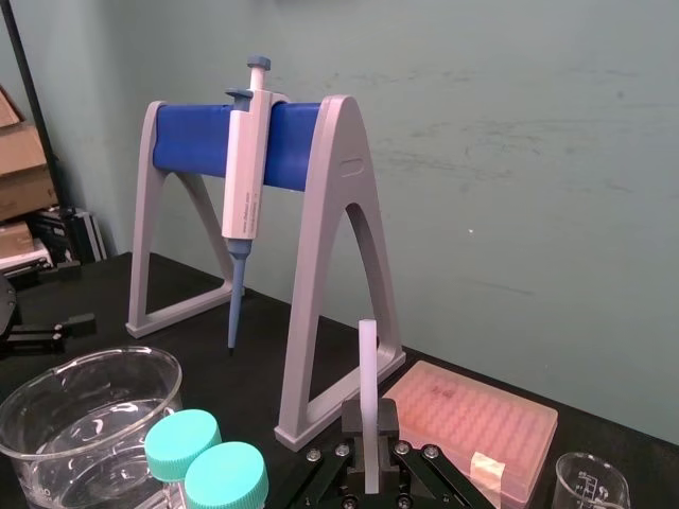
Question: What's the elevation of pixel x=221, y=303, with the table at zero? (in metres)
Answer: It's 0.000 m up.

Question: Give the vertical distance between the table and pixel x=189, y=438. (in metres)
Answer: Its height is 0.124 m.

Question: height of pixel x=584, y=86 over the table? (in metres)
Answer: It's 0.271 m up.

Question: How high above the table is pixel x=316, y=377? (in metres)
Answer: Its height is 0.000 m.

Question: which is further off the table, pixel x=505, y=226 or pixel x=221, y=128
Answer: Pixel x=221, y=128 is higher.

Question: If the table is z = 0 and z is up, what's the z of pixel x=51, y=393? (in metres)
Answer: Its height is 0.107 m.

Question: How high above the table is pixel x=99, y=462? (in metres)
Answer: Its height is 0.105 m.

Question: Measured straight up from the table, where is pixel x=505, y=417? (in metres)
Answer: Its height is 0.049 m.

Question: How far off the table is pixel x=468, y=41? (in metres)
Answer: Its height is 0.335 m.

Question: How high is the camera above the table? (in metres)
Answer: The camera is at 0.273 m.

